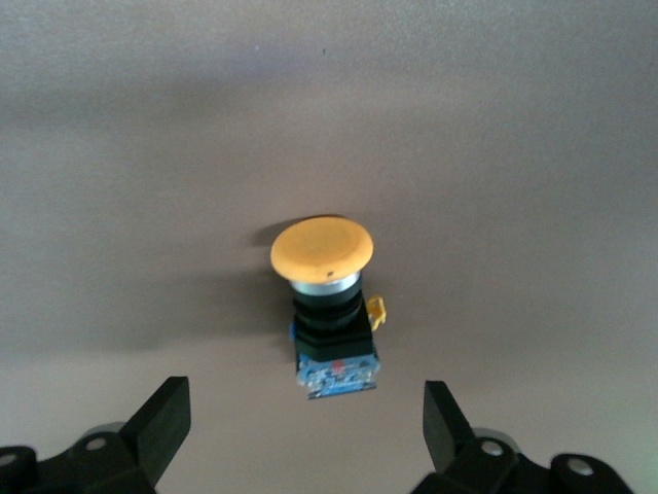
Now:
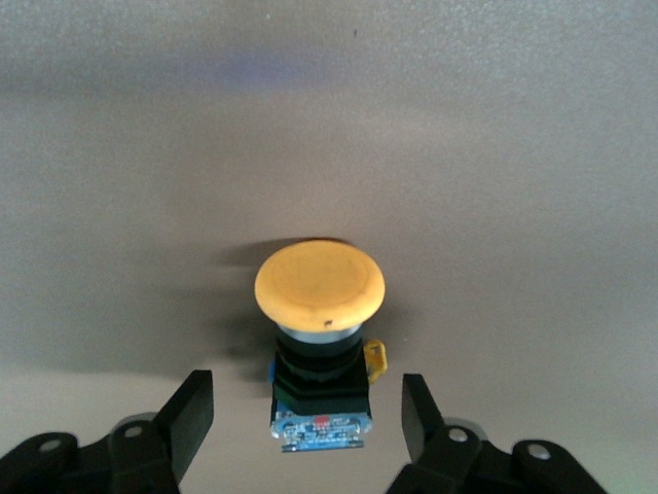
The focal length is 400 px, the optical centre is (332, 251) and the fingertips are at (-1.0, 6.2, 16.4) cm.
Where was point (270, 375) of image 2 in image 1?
[291, 333]
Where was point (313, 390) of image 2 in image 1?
[326, 338]
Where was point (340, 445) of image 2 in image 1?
[356, 387]
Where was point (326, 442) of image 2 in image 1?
[344, 385]
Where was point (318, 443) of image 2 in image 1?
[337, 387]
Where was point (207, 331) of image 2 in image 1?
[237, 305]
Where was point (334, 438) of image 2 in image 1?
[350, 382]
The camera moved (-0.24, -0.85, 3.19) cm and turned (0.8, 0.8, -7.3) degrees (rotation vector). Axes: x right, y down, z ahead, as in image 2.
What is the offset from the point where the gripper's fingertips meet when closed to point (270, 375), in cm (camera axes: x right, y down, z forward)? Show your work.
Match in image 1: (291, 333)
Lens distortion: small
Without the rotation = (291, 333) rotated by (-0.8, -0.8, 7.3) degrees = (275, 333)
Shift in y = 333 − 375 = -42 px
Pixels from centre = 333 − 251 = 82 px
Depth = (focal length × move down − pixels from centre × move ahead) ÷ shift = (400 × (-0.85) − 82 × 3.19) ÷ (-42) = (-340 − 261.58) ÷ (-42) = -601.58 ÷ (-42) = 14.3 cm
Right of the camera = (x − centre x) × depth ÷ focal length = (270 − 332) × 14.3 ÷ 400 = -2.2 cm
Down from the camera = (y − centre y) × depth ÷ focal length = (375 − 251) × 14.3 ÷ 400 = 4.4 cm
From the fingertips = (right, down, depth) − fingertips = (-2.2, 4.4, 14.3) − (-1.0, 6.2, 16.4) = (-1.2, -1.8, -2.1) cm
Is that point where the fingertips would close? no
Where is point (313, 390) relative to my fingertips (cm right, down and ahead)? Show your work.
Match in image 1: (326, 338)
Lens distortion: small
Without the rotation = (326, 338) rotated by (-0.8, -0.8, 7.3) degrees = (309, 342)
Shift in y = 342 − 390 = -48 px
Pixels from centre = 342 − 251 = 91 px
Depth = (focal length × move down − pixels from centre × move ahead) ÷ shift = (400 × (-0.85) − 91 × 3.19) ÷ (-48) = (-340 − 290.29) ÷ (-48) = -630.29 ÷ (-48) = 13.1 cm
Right of the camera = (x − centre x) × depth ÷ focal length = (313 − 332) × 13.1 ÷ 400 = -0.6 cm
Down from the camera = (y − centre y) × depth ÷ focal length = (390 − 251) × 13.1 ÷ 400 = 4.6 cm
From the fingertips = (right, down, depth) − fingertips = (-0.6, 4.6, 13.1) − (-1.0, 6.2, 16.4) = (0.4, -1.6, -3.3) cm
Is that point where the fingertips would close? no
